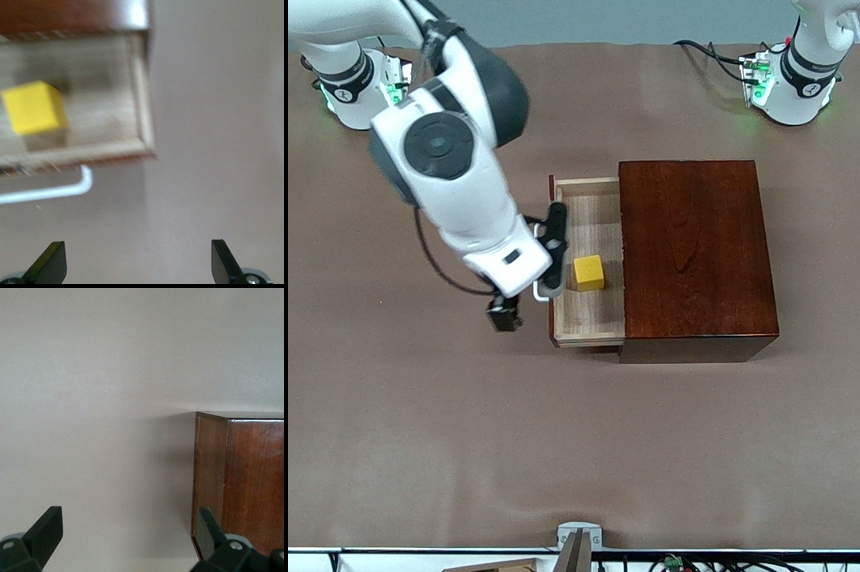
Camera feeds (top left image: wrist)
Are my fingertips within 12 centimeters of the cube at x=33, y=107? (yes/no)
No.
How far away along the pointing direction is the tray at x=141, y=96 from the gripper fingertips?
Close to 13.0 centimeters.
